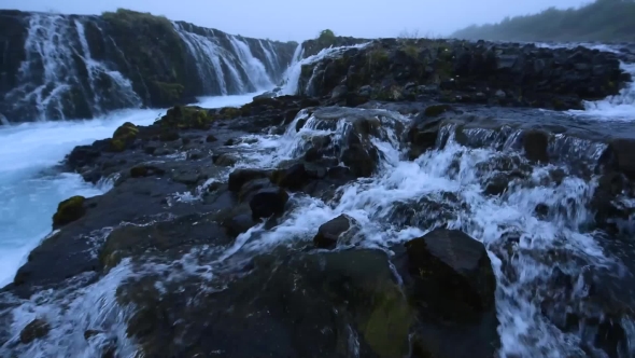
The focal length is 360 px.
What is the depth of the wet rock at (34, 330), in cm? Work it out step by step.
Endpoints: (19, 340), (49, 324)
Physical size ~ 34.3 cm
Apparent size = sqrt((49 - 19)**2 + (340 - 324)**2) = 34 px
Distance = focal length * physical size / apparent size = 360 * 34.3 / 34 = 363.2 cm
